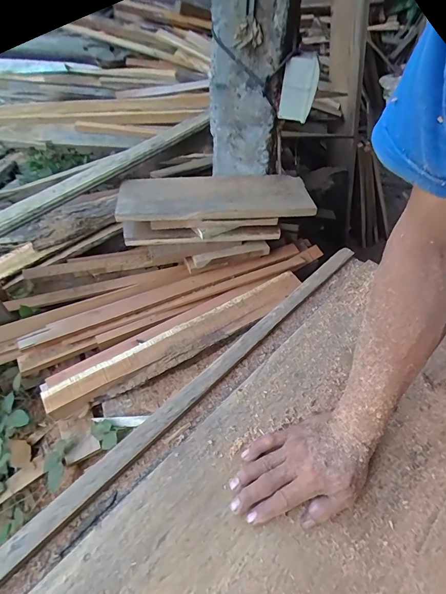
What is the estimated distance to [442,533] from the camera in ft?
1.29

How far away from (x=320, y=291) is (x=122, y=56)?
116.0 centimetres

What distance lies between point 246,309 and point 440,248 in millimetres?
532

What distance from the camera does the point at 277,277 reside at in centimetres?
87.8

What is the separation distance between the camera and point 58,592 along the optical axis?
36.3cm

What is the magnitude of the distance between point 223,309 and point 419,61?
0.61 m

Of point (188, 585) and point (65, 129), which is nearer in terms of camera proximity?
point (188, 585)

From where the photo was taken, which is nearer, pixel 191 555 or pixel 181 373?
pixel 191 555

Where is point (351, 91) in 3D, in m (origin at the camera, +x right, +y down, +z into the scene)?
(0.465, -0.741, 1.262)

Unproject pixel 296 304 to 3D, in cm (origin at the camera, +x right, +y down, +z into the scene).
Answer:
(12.7, 1.4, 60.7)

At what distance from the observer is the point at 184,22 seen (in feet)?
3.95

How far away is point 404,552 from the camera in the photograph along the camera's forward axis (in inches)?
15.04

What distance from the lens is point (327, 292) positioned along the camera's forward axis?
25.11 inches

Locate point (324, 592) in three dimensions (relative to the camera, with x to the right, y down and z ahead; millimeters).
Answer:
(105, 306, 361)

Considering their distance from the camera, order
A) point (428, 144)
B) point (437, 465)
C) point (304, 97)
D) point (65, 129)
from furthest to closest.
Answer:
point (65, 129) → point (304, 97) → point (437, 465) → point (428, 144)

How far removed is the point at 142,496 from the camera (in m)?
0.42

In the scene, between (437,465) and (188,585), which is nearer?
(188,585)

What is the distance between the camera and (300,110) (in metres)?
0.79

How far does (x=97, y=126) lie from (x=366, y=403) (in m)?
1.25

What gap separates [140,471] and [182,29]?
136.2 cm

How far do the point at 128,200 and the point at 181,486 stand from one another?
620 millimetres

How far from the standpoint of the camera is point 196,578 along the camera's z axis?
36.9cm

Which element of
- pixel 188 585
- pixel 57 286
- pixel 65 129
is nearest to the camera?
pixel 188 585
